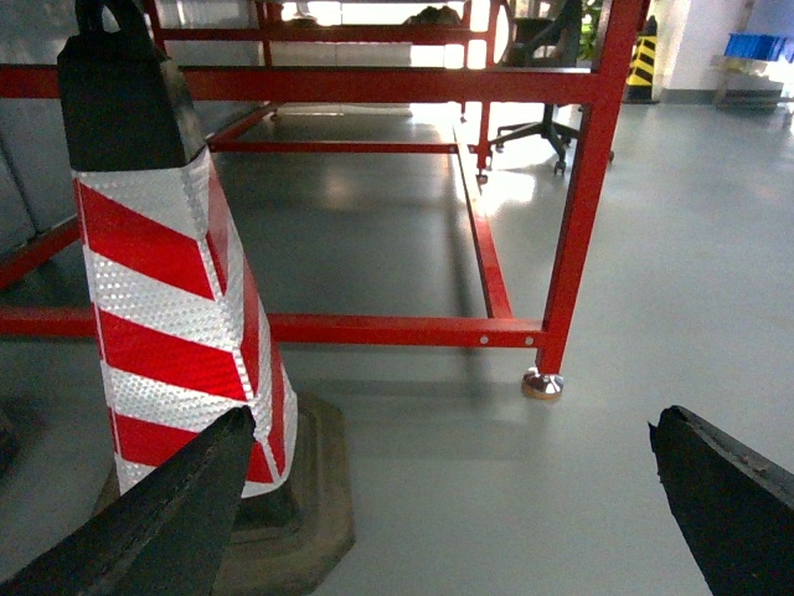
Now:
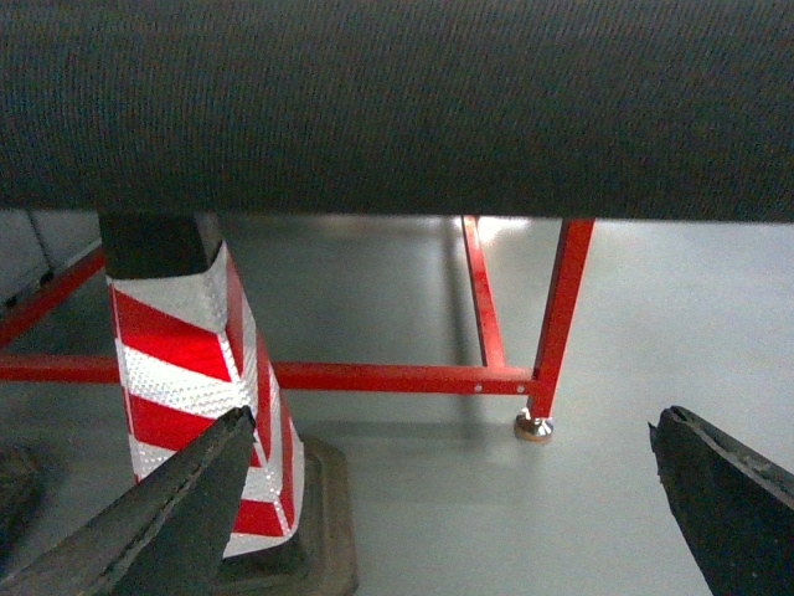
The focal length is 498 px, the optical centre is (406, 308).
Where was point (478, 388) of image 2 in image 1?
[483, 339]
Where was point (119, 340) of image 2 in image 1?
[87, 246]
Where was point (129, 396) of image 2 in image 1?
[99, 313]
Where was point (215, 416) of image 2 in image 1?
[195, 339]
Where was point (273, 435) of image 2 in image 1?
[262, 369]
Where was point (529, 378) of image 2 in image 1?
[538, 329]
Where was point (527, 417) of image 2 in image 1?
[536, 375]
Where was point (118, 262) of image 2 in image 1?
[83, 147]
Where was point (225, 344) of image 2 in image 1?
[206, 254]
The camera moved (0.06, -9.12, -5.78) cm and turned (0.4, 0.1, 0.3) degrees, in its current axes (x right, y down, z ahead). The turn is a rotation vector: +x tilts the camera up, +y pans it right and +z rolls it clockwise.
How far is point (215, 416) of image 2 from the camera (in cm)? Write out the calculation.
In image 1: (195, 339)
Lens distortion: small
Without the rotation = (195, 339) rotated by (-0.4, -0.1, -0.3) degrees = (194, 344)
Shift in y = 344 - 416 = -72 px
Pixels from centre = 344 - 308 = 36 px
Depth = (focal length · move down - pixels from centre · move ahead) / shift = (498 · (-9.12) - 36 · (-5.78)) / (-72) = (-4541.76 - (-208.08)) / (-72) = -4333.68 / (-72) = 60.2 cm
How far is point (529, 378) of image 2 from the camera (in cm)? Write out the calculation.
In image 1: (538, 329)
Lens distortion: small
Without the rotation = (538, 329) rotated by (-0.4, -0.1, -0.3) degrees = (537, 332)
Shift in y = 332 - 378 = -46 px
Pixels from centre = 332 - 308 = 24 px
Depth = (focal length · move down - pixels from centre · move ahead) / shift = (498 · (-9.12) - 24 · (-5.78)) / (-46) = (-4541.76 - (-138.72)) / (-46) = -4403.04 / (-46) = 95.7 cm
